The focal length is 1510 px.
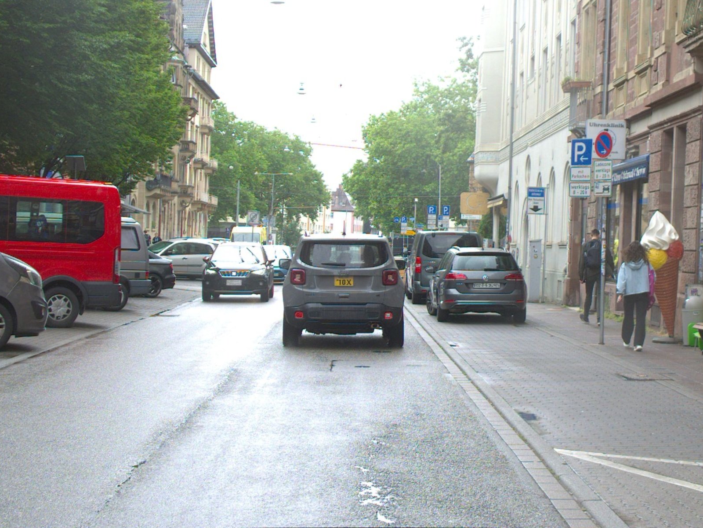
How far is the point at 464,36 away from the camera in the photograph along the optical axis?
75.4m

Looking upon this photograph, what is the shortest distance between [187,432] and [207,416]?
3.52 feet

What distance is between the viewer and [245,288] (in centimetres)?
3875

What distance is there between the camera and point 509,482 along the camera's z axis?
31.6 feet

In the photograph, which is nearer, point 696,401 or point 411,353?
point 696,401

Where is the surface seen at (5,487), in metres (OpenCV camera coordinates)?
(-2.12, 1.36, 9.25)

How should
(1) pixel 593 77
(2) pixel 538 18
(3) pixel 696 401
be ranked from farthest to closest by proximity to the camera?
(2) pixel 538 18 → (1) pixel 593 77 → (3) pixel 696 401

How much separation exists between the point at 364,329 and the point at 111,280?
5831mm

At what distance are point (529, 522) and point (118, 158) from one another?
155ft

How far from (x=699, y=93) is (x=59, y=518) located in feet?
61.3

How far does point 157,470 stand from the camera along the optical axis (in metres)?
10.1

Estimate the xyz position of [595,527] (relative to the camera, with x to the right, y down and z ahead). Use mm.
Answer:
(1324, 1423, 8181)

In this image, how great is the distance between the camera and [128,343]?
22.3 meters

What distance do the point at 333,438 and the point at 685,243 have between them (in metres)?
12.9

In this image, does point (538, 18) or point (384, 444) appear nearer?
point (384, 444)

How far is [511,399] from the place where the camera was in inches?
574

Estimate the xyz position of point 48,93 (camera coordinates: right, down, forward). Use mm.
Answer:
(-6358, -3547, 31680)

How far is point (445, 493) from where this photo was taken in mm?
9220

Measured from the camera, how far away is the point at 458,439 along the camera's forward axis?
11.8 meters

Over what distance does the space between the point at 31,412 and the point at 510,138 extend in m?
45.9

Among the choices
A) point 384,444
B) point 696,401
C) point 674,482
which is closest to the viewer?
point 674,482

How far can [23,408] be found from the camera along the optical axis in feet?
44.0

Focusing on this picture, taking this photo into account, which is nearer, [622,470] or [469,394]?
[622,470]
